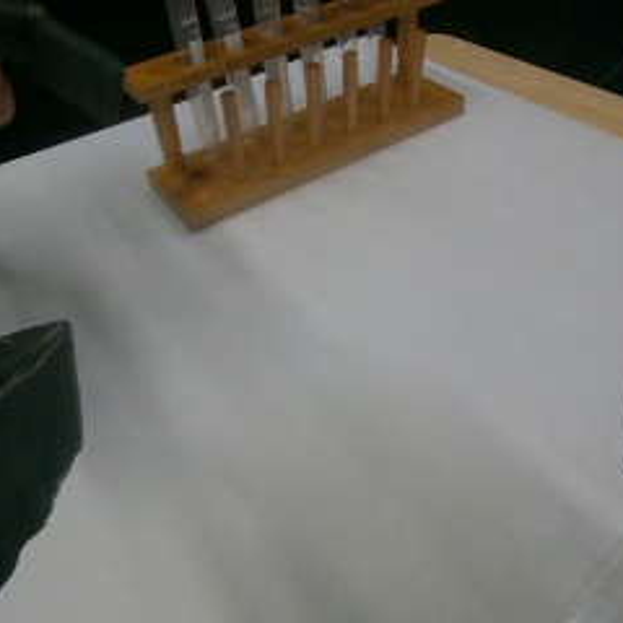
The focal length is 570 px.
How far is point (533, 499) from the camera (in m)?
0.221
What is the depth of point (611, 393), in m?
0.253
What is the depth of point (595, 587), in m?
0.197
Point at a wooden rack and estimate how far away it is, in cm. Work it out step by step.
Location: (208, 183)
Opposite edges: (277, 38), (320, 174)
Size in pixels = sqrt((320 - 277)**2 + (174 - 38)**2) = 143 px
True size ~ 8.9 cm
Depth = focal length * true size / size in pixels = 570 * 8.9 / 143 = 35.5 cm
